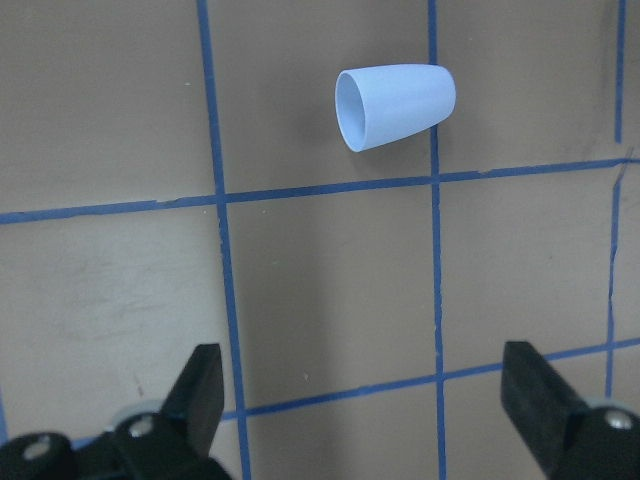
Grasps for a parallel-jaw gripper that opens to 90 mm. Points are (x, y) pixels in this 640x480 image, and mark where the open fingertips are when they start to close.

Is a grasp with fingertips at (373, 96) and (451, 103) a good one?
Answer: No

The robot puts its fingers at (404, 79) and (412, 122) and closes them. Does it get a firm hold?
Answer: No

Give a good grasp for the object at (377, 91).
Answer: [[391, 56], [404, 148]]

